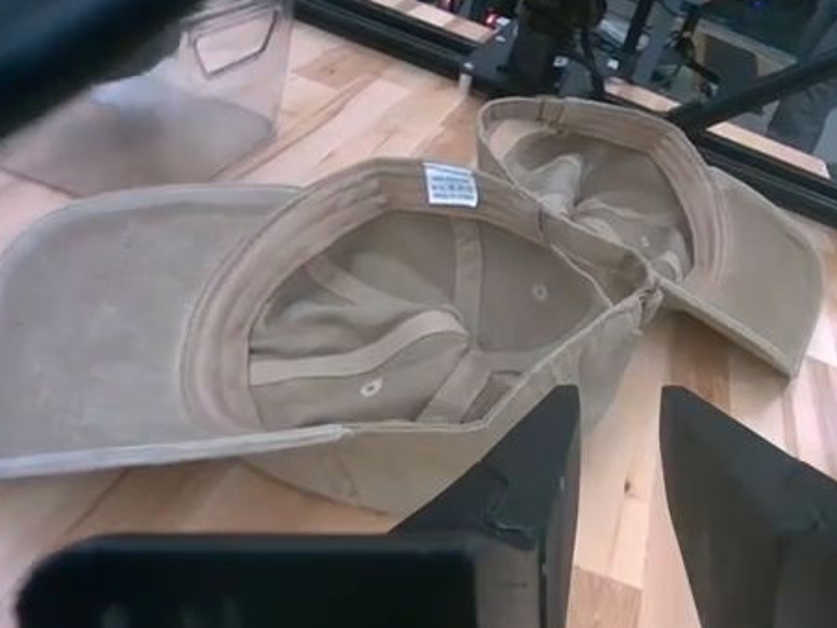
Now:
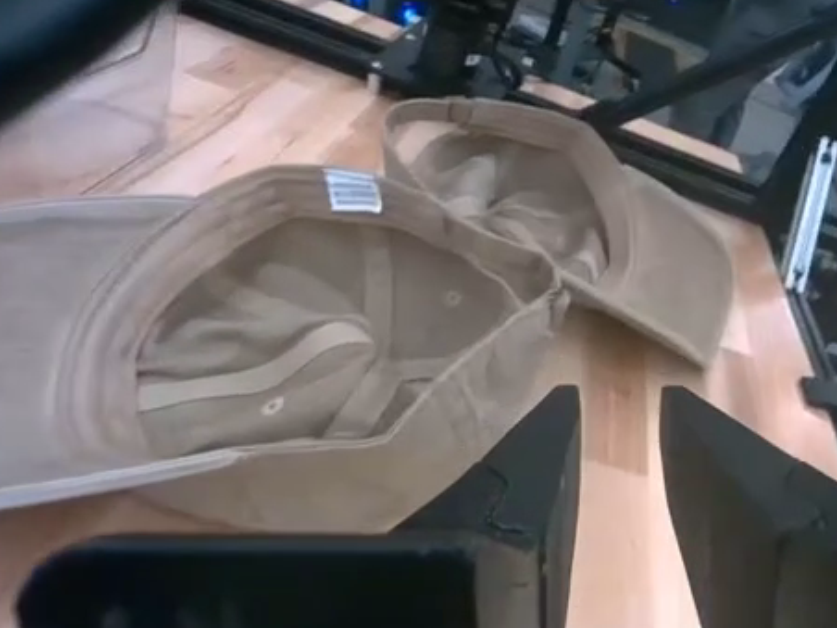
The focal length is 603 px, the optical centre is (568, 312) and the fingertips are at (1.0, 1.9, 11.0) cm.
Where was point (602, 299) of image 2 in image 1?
[691, 300]
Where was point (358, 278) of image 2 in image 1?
[449, 270]
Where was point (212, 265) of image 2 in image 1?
[317, 252]
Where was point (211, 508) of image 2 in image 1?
[314, 481]
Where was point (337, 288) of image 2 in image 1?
[430, 278]
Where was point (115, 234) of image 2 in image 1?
[235, 219]
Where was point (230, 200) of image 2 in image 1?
[337, 191]
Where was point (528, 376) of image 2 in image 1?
[617, 374]
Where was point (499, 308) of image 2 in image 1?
[586, 305]
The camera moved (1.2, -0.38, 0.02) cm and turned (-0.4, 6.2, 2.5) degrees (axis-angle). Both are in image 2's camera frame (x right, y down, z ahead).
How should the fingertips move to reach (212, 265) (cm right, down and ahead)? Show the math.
In image 1: (317, 252)
Lens distortion: small, but the point shifts too little to triangulate reliably
Depth by eye ~ 27.6 cm
Right of the camera ~ -16.5 cm
Down from the camera ~ -2.1 cm
Offset = (right, down, depth) - fingertips = (-16.5, -2.1, 27.6) - (1.0, 1.9, 11.0) = (-17.5, -4.0, 16.6) cm
Between the fingers? no
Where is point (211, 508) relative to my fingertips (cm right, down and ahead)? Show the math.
In image 1: (314, 481)
Lens distortion: small
With the camera's turn undone = (314, 481) rotated by (0.4, -6.2, -2.5) degrees = (242, 498)
Parallax in x = 242 - 211 = 31 px
Pixels from centre = 242 - 568 = -326 px
Depth = (focal length * move right - pixels from centre * move ahead) / parallax = (603 * 1.2 - (-326) * 0.02) / 31 = (723.6 - (-6.52)) / 31 = 730.12 / 31 = 23.6 cm
Right of the camera ~ -14.2 cm
Down from the camera ~ 7.8 cm
Offset = (right, down, depth) - fingertips = (-14.2, 7.8, 23.6) - (1.0, 1.9, 11.0) = (-15.2, 5.9, 12.6) cm
Between the fingers? no
